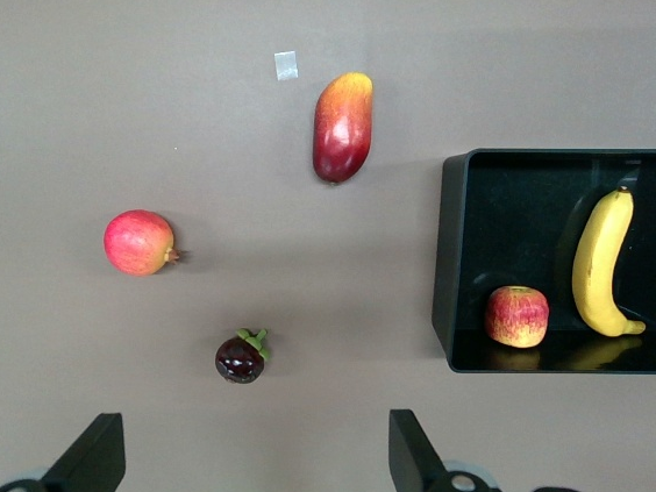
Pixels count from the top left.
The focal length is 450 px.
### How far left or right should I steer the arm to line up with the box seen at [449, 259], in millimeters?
Right: 190 millimeters.

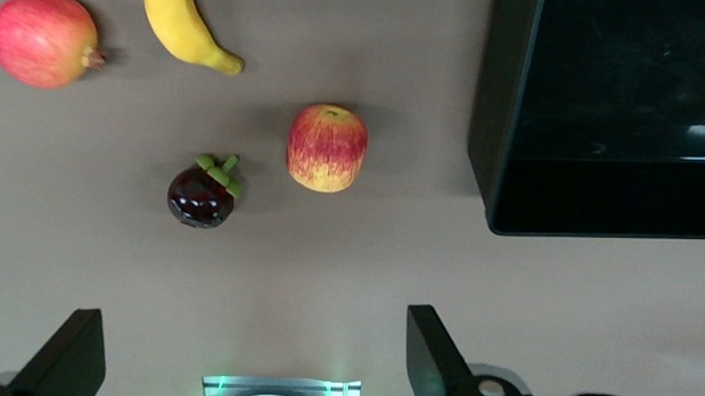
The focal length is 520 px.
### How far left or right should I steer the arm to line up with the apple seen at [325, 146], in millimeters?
Right: 38 millimeters.

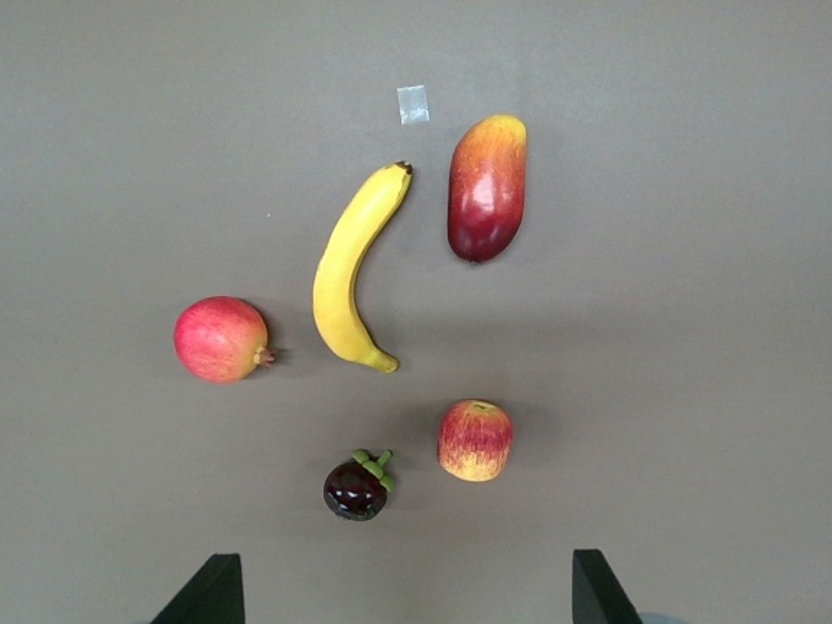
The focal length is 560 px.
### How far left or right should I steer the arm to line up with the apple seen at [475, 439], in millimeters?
Right: 36 millimeters.

